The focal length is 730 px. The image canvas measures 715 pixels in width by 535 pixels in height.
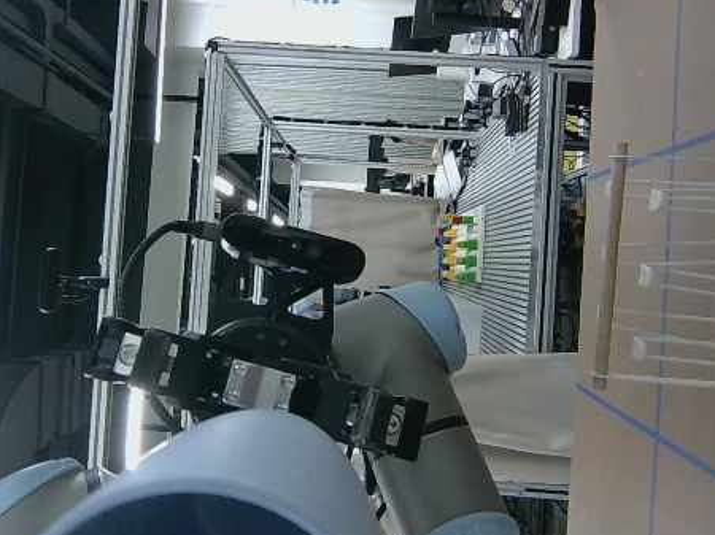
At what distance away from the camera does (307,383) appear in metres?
0.35

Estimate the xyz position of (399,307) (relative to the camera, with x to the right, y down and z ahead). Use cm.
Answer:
(3.1, 3.0, 55.1)

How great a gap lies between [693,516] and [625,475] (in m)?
0.23

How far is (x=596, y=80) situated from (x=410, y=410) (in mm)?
1243

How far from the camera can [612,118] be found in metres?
1.31

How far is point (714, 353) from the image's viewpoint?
0.87 metres

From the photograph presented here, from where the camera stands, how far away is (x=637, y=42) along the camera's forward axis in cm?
119.4

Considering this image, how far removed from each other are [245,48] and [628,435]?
150.9cm

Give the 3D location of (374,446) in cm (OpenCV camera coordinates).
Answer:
(0.7, 8.0, 32.9)

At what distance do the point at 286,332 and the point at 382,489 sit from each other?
0.15 metres

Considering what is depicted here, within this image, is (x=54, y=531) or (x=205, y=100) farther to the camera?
(x=205, y=100)

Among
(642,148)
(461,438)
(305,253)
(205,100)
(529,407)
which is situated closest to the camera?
(305,253)

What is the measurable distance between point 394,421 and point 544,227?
1.84 m

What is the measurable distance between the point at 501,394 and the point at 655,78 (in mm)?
1068

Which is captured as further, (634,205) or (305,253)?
(634,205)

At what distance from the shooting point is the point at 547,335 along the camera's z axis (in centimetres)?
210.2

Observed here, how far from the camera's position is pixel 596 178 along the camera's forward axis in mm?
1390

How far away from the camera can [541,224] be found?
208.4cm

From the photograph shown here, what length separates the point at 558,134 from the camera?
205.0 cm

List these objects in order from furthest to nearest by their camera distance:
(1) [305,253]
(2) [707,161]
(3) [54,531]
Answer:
(2) [707,161], (1) [305,253], (3) [54,531]

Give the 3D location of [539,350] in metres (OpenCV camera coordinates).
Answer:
(0.514, 0.233, 2.110)

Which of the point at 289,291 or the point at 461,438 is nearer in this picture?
the point at 289,291

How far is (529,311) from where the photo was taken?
2.10m
